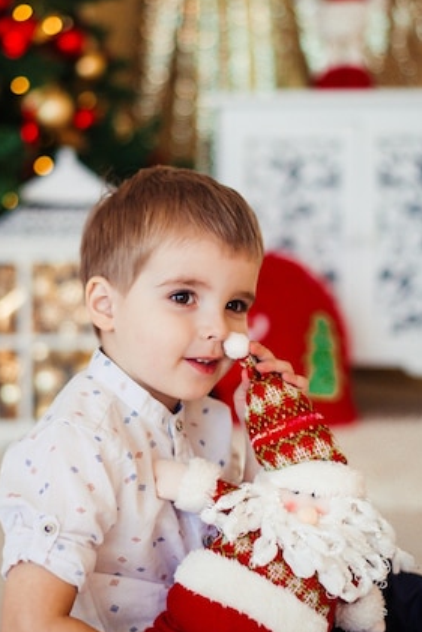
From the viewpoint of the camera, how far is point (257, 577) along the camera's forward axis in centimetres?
88

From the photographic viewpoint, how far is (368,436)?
2.11 meters

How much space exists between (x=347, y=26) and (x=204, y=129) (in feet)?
2.44

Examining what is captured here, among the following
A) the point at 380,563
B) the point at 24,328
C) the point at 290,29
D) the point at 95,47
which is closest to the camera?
the point at 380,563

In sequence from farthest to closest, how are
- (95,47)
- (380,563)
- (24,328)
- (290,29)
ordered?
(290,29) > (95,47) > (24,328) > (380,563)

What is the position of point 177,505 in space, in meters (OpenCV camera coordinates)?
(-0.03, 0.16, 0.93)

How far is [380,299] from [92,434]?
1.52 metres

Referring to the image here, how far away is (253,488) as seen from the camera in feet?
3.03

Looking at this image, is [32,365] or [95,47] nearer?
[32,365]

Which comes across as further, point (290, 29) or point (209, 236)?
point (290, 29)

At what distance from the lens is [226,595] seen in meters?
0.88

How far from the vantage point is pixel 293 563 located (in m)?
0.88

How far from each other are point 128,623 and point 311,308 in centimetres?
129

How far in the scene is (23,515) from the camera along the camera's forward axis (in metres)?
0.87

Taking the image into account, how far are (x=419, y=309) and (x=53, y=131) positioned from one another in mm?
873

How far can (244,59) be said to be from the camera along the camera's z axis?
308 cm

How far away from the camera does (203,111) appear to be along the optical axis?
3094 mm

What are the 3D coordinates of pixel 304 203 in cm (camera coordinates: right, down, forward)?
(20, -24, 236)

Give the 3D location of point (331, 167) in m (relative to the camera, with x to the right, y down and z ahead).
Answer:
(0.25, -0.31, 2.36)

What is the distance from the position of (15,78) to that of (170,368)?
1472 millimetres

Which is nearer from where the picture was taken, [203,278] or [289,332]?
[203,278]

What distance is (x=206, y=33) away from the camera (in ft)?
10.1

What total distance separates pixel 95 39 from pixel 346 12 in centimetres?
58
